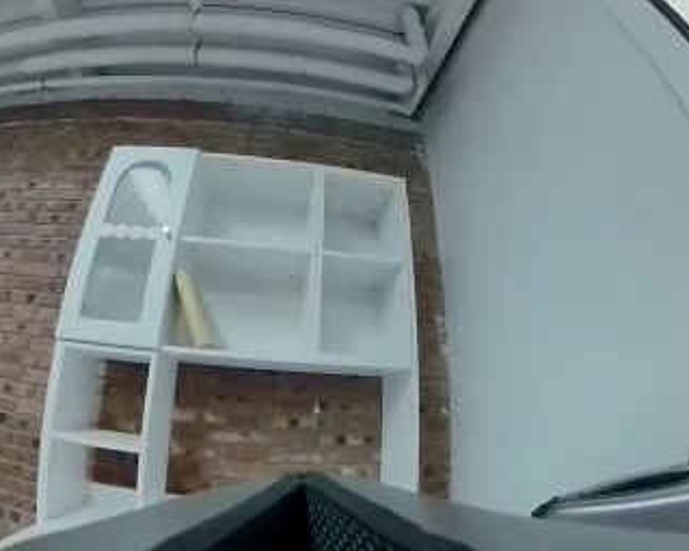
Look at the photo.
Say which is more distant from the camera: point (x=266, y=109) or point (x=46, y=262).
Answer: point (x=266, y=109)
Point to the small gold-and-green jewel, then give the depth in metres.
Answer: not in this picture
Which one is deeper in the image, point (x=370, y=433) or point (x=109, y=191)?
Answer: point (x=370, y=433)
